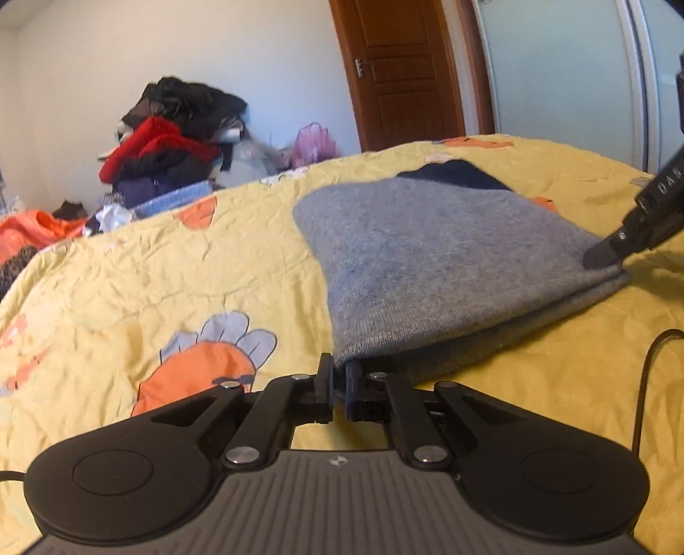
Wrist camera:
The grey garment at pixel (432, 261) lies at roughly 19.3 cm from the camera.
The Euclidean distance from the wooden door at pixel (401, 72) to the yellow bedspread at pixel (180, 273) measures 236.7 cm.
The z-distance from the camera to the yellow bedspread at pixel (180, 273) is 35.8 cm.
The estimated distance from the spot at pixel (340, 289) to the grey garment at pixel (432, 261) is 6.0 cm.
